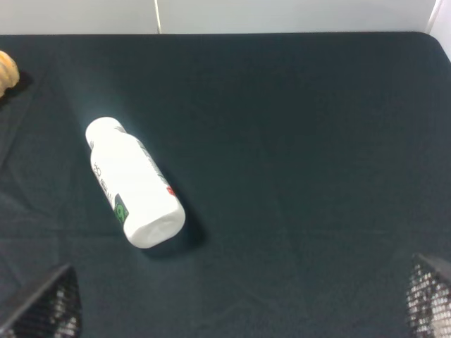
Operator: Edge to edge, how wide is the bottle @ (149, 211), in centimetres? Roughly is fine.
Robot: roughly 5 centimetres
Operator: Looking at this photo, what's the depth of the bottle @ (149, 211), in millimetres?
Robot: Estimated at 365 millimetres.
